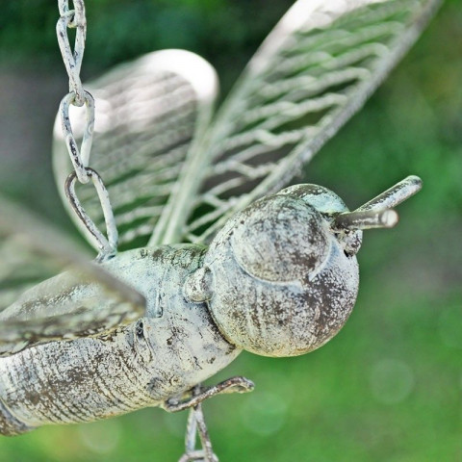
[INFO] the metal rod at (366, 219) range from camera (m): 0.319
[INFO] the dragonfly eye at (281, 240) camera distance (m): 0.331
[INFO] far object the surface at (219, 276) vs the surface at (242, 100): surface at (242, 100)
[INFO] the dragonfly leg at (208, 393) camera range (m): 0.363
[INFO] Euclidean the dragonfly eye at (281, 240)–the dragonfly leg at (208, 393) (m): 0.060
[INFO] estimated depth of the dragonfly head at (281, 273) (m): 0.332
